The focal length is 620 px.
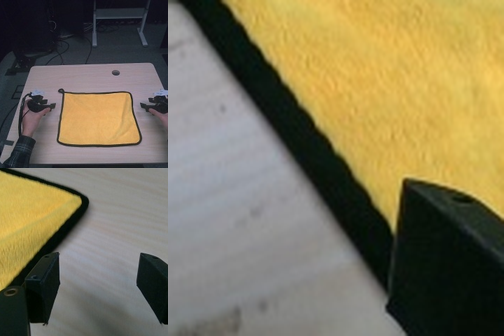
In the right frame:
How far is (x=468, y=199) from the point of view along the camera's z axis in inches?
3.90

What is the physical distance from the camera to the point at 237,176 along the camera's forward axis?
165 millimetres

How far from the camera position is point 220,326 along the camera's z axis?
0.143 meters

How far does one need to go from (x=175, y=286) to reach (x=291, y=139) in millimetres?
55

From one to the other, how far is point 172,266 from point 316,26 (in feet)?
0.307

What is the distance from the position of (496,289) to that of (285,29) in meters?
0.133

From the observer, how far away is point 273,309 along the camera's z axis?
0.491 feet

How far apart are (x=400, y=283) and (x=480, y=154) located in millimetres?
98

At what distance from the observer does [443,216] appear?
93 millimetres

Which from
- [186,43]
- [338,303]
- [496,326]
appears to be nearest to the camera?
[496,326]

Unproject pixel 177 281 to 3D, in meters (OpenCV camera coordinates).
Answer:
(-0.039, 0.028, 0.146)

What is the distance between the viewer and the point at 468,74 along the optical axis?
0.208 metres

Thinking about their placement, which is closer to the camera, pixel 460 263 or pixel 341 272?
pixel 460 263

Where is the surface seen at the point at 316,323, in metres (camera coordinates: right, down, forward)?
(-0.005, 0.038, 0.151)

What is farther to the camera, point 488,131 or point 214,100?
point 488,131

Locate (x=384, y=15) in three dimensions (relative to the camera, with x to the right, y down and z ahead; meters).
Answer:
(0.014, -0.050, 0.210)

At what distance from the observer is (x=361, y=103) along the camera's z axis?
190 mm

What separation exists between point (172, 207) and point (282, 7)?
81 millimetres

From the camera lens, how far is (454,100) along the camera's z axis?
201 millimetres

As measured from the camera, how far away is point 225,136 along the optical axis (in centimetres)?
17.0

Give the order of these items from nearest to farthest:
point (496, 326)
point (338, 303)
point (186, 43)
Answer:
point (496, 326)
point (338, 303)
point (186, 43)

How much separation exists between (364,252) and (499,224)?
3.03 inches

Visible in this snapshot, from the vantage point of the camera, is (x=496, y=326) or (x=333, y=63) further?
(x=333, y=63)
